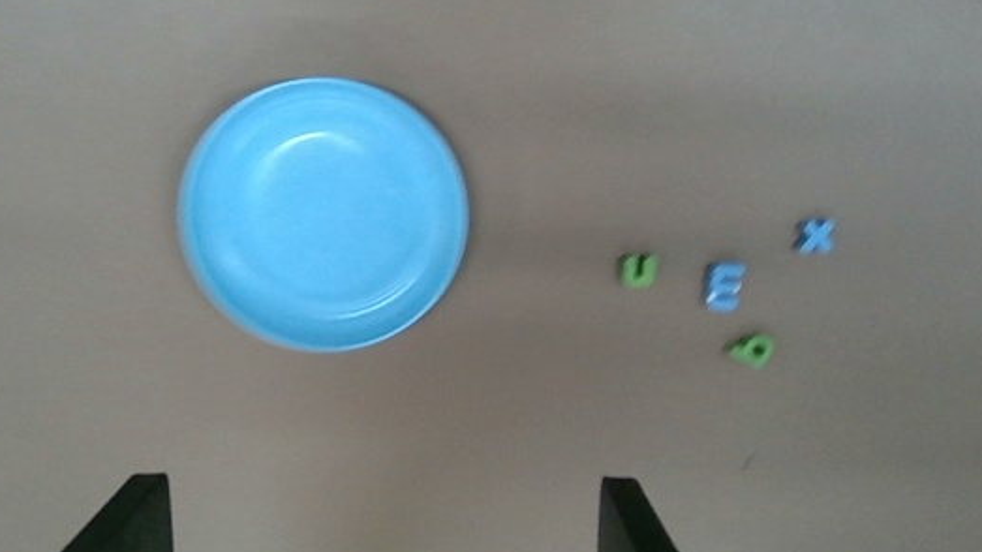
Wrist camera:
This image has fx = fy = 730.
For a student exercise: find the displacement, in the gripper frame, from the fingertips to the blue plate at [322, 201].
3 inches left, 2 inches up and 15 inches forward

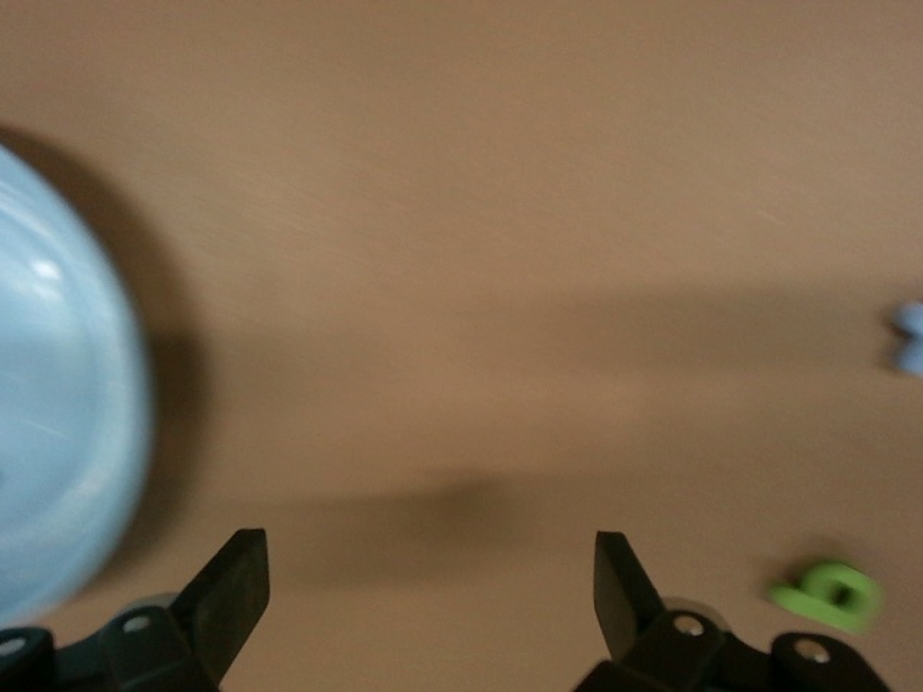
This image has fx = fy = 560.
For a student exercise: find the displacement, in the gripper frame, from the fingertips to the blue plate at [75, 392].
6 inches left, 2 inches up and 2 inches forward

